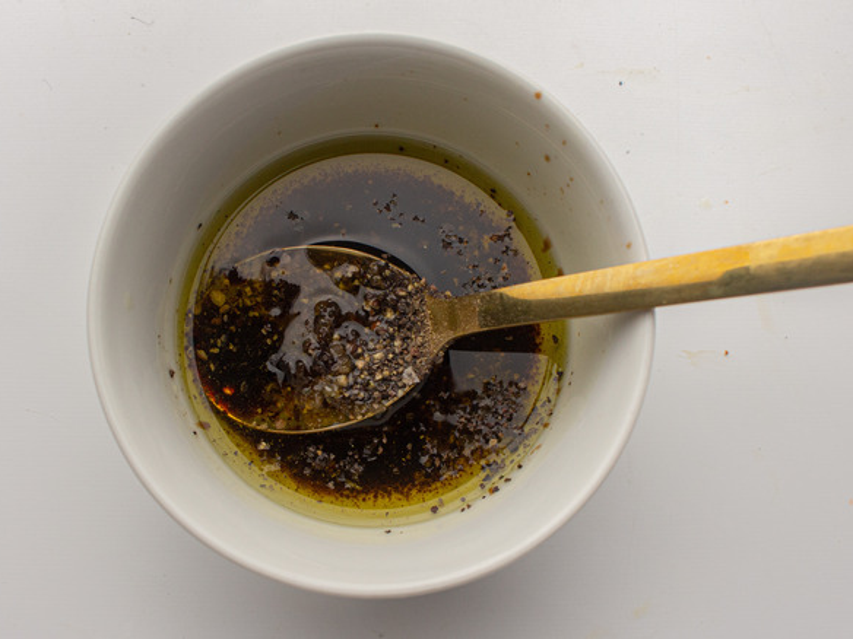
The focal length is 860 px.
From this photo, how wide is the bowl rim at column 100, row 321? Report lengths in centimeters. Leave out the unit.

11.1

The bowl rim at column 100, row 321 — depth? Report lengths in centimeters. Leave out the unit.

16.8

